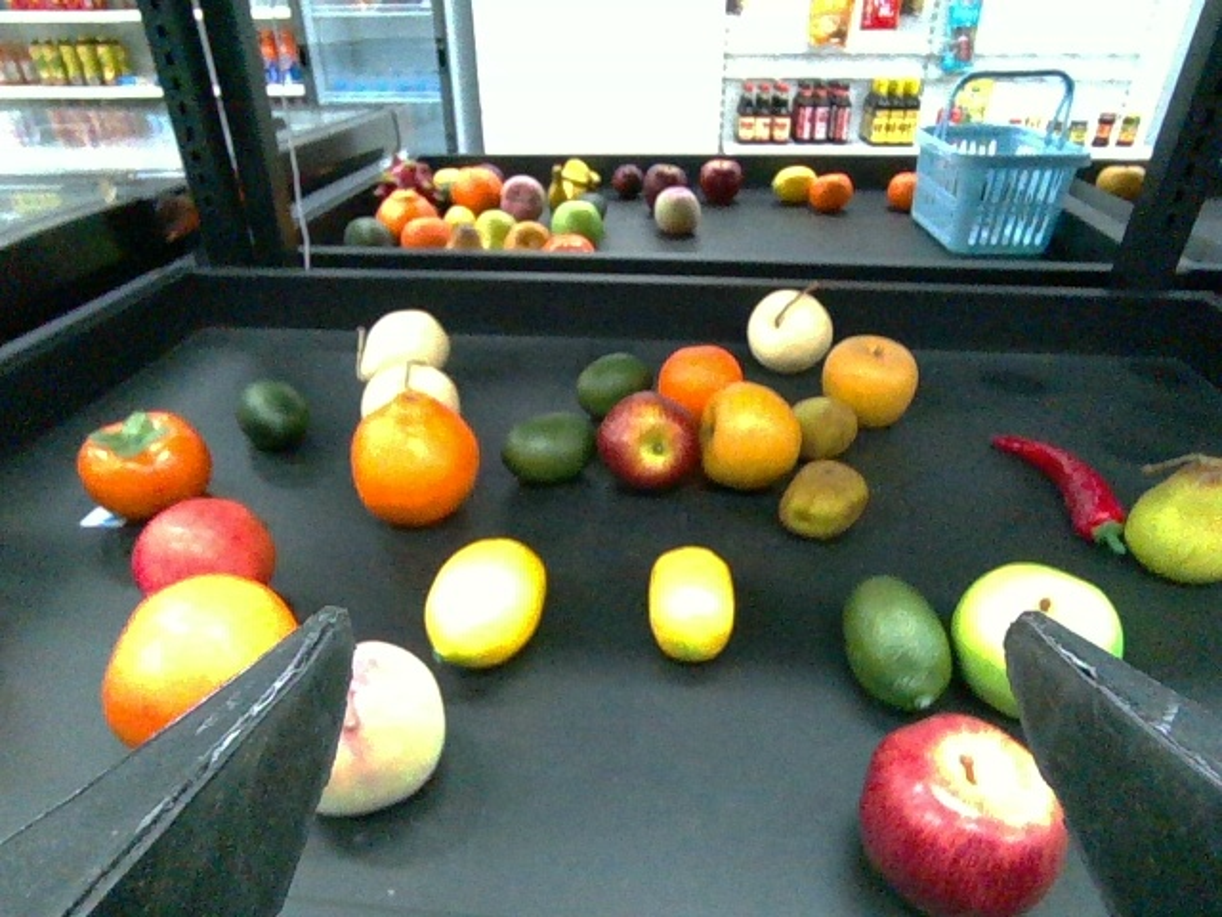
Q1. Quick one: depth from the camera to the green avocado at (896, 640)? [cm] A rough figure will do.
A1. 44 centimeters

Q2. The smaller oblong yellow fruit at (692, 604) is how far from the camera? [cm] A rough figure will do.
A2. 48 centimeters

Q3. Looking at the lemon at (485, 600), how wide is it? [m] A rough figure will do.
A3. 0.07 meters

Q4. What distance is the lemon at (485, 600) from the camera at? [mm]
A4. 470 millimeters

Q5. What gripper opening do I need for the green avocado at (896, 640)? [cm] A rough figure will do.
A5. 6 centimeters

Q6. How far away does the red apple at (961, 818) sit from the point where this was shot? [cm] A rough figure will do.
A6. 31 centimeters

